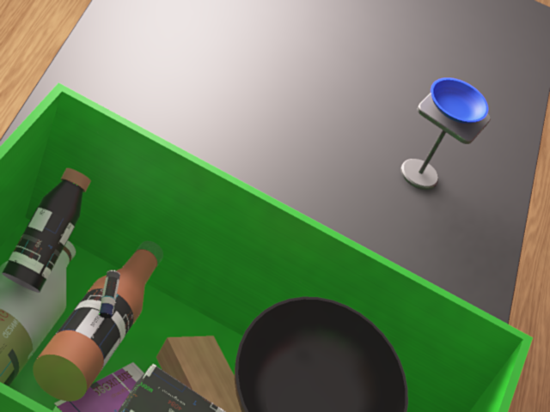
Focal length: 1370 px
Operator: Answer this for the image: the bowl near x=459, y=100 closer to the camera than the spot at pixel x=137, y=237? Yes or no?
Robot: No.
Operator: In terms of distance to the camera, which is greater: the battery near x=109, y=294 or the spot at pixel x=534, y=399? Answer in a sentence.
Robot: The spot at pixel x=534, y=399 is farther.
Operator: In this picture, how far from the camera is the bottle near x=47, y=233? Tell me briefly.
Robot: 1.47 m.
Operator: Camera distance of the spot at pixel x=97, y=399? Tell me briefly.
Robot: About 1.42 m.
